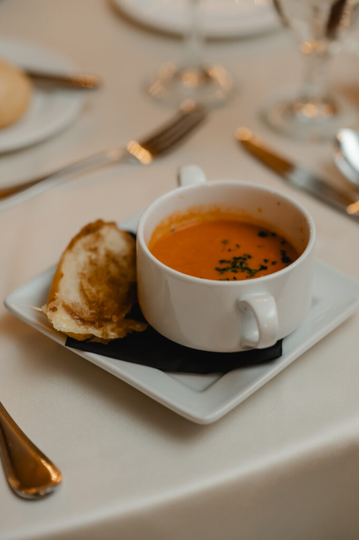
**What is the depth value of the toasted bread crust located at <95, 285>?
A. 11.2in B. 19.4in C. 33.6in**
B. 19.4in

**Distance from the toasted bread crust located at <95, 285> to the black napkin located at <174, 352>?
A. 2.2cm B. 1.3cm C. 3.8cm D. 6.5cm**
D. 6.5cm

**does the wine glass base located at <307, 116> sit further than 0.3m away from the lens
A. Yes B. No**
A. Yes

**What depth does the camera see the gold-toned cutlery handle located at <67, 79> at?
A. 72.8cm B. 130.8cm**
A. 72.8cm

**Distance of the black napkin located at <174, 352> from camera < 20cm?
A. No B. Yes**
A. No

